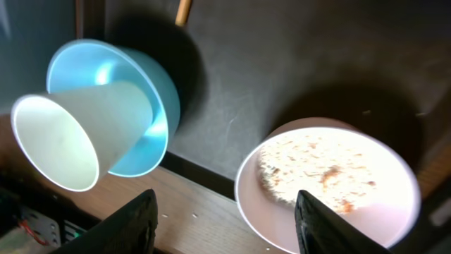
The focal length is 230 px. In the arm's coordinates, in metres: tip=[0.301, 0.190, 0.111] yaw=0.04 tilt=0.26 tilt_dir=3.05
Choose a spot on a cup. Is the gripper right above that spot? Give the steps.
Cup: pixel (79, 126)
Where the gripper would land: (259, 115)
Error right in the image ≈ -0.108 m
Error up in the image ≈ 0.011 m, after correcting for the viewing angle (in raw pixels, the point is below the landing spot)
Image right, in the arm's axes = (cos(yaw), sin(yaw)) = (cos(0.04), sin(0.04)) = (0.999, 0.040)
Image up, in the arm's axes = (-sin(yaw), cos(yaw)) = (-0.040, 0.999)
Move = error right × image right + error up × image up = -0.108 × (0.999, 0.040) + 0.011 × (-0.040, 0.999) = (-0.108, 0.007) m
Target = tip + move = (0.301, 0.190) + (-0.108, 0.007) = (0.193, 0.197) m
Length of the move = √((-0.108)² + 0.007²) = 0.108 m
Lined up (within 0.02 m)? 0.108 ≥ 0.02, so no
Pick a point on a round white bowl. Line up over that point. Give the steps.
Round white bowl: pixel (384, 219)
Where the gripper would land: (259, 115)
Error right in the image ≈ 0.104 m
Error up in the image ≈ -0.066 m
Image right, in the arm's axes = (cos(yaw), sin(yaw)) = (cos(0.04), sin(0.04)) = (0.999, 0.040)
Image up, in the arm's axes = (-sin(yaw), cos(yaw)) = (-0.040, 0.999)
Move = error right × image right + error up × image up = 0.104 × (0.999, 0.040) + (-0.066) × (-0.040, 0.999) = (0.107, -0.062) m
Target = tip + move = (0.301, 0.190) + (0.107, -0.062) = (0.408, 0.128) m
Length of the move = √(0.107² + (-0.062)²) = 0.124 m
Lined up before moving (within 0.02 m)? 0.124 ≥ 0.02, so no
